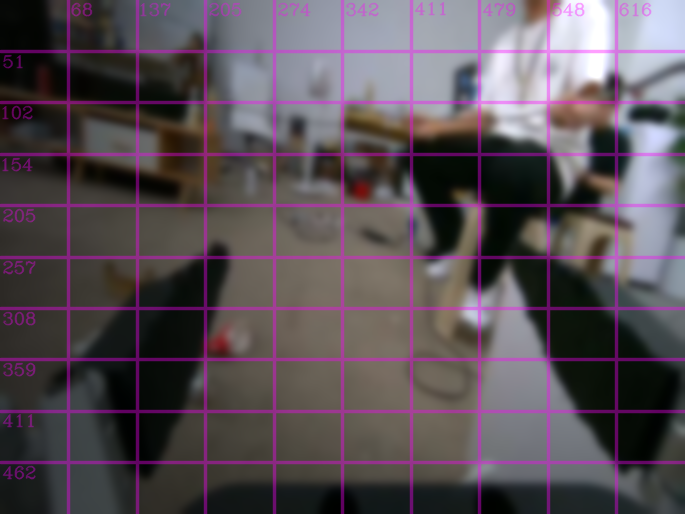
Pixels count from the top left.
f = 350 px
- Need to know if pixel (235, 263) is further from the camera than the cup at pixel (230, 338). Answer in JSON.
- {"result": true}
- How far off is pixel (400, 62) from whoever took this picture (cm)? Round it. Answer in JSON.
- {"result_cm": 491}
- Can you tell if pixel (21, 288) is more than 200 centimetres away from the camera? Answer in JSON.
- {"result": false}
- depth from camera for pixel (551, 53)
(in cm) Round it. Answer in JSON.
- {"result_cm": 127}
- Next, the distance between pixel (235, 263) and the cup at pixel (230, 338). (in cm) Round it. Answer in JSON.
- {"result_cm": 67}
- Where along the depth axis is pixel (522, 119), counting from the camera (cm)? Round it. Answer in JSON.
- {"result_cm": 134}
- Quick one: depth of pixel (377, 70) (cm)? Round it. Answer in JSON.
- {"result_cm": 492}
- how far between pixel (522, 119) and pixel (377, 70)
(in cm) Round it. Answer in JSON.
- {"result_cm": 393}
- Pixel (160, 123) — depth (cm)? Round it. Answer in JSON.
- {"result_cm": 215}
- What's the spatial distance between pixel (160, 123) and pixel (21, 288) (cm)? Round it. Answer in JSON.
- {"result_cm": 127}
